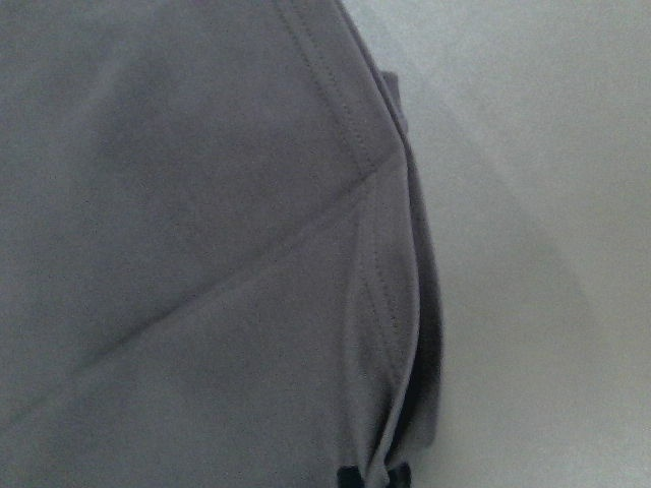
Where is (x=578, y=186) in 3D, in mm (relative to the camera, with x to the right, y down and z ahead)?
(95, -21, 177)

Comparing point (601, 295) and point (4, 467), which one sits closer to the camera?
point (601, 295)

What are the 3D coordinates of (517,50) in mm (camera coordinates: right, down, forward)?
(73, -74, 180)

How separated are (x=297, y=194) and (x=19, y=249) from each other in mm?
129

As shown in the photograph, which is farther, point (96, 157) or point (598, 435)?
point (96, 157)

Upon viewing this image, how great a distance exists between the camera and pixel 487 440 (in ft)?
0.584

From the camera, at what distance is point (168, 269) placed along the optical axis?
0.200 meters

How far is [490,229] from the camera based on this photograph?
0.179 m

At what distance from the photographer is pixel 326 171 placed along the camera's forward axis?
19.0cm

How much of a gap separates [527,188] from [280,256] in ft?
0.326

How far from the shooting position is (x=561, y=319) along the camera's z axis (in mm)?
176

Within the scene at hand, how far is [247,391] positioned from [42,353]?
94 mm

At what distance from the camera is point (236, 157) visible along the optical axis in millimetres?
199

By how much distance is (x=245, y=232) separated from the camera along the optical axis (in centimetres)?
19.5

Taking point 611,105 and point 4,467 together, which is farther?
point 4,467

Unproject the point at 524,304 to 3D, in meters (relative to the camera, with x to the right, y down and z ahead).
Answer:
(0.075, 0.023, 0.178)

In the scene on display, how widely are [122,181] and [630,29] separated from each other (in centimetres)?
21.3

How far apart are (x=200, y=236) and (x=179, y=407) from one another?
7.0cm

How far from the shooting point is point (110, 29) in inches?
8.32

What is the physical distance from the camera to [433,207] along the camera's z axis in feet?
0.595

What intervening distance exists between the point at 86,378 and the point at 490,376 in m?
0.166
